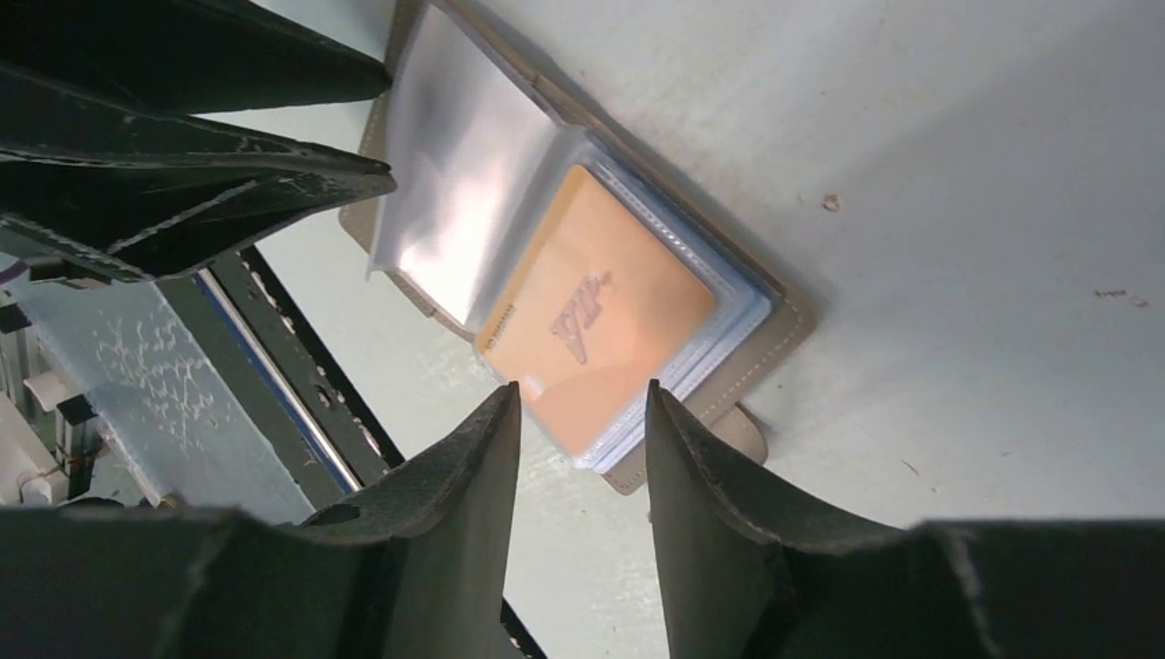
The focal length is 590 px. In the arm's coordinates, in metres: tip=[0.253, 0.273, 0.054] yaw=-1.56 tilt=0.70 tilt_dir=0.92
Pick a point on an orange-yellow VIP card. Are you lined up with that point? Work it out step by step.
Orange-yellow VIP card: at (605, 305)
Spot straight below the gripper: (642, 344)
Gap right in the picture ≈ -0.013 m
Gap up in the picture ≈ 0.010 m
Picture right, in the arm's axes = (cos(yaw), sin(yaw)) = (cos(-1.56), sin(-1.56)) = (0.011, -1.000)
Picture up, in the arm's axes = (-sin(yaw), cos(yaw)) = (1.000, 0.011)
Move = gap right × picture right + gap up × picture up = -0.013 × (0.011, -1.000) + 0.010 × (1.000, 0.011) = (0.010, 0.013) m
New position = tip + move = (0.253, 0.273) + (0.010, 0.013) = (0.263, 0.286) m
Length of the move = √(0.010² + 0.013²) = 0.016 m
Lined up (within 0.02 m)? 0.016 < 0.02, so yes
